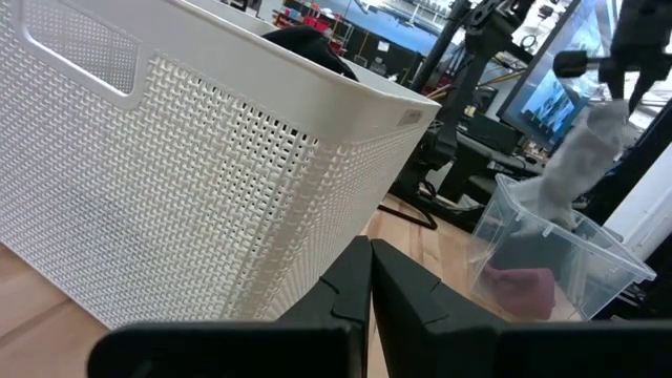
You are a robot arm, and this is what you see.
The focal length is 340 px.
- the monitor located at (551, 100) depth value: 105.0cm
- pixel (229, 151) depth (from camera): 15.4cm
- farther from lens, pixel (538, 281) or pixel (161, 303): Pixel (538, 281)
